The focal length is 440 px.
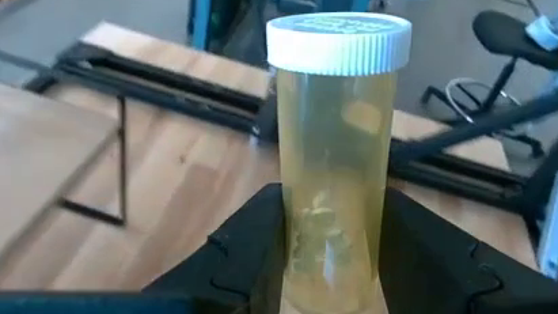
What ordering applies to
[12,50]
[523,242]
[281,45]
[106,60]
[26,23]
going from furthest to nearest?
1. [26,23]
2. [12,50]
3. [106,60]
4. [523,242]
5. [281,45]

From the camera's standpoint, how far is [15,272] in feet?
1.441

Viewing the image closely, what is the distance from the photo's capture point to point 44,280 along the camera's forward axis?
0.439 meters

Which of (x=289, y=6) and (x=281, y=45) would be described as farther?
(x=289, y=6)

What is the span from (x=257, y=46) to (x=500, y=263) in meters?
2.301

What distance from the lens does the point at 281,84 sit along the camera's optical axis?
8.5 centimetres

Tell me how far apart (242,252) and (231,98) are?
0.628 metres

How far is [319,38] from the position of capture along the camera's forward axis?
75 millimetres

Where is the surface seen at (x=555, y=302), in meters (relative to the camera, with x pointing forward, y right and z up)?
(0.043, 0.028, -0.015)

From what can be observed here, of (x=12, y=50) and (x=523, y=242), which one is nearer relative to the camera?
(x=523, y=242)

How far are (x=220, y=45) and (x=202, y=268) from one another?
2.186 metres

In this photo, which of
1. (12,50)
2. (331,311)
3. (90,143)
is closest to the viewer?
(331,311)

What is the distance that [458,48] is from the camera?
9.658ft

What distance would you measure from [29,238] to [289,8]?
7.830 ft

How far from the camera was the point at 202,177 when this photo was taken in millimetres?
578

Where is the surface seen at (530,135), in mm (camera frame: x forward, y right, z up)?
(2181, 1282, 110)

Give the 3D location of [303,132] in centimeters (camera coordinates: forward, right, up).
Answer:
(8.5, 0.5, 0.5)

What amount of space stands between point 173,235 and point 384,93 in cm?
45.6

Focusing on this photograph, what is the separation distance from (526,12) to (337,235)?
176.23 inches

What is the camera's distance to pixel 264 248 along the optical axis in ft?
0.238

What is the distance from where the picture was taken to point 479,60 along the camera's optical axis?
112.84 inches

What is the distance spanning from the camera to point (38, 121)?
0.379 metres

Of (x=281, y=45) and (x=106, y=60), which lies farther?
(x=106, y=60)
